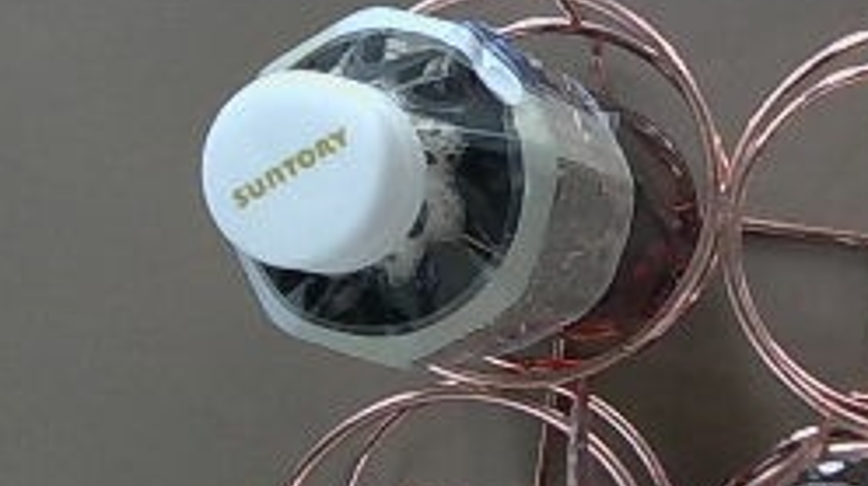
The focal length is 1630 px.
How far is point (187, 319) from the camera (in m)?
0.463
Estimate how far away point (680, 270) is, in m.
0.381
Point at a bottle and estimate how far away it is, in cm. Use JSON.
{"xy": [421, 197], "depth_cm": 26.2}
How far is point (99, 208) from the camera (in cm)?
46.8
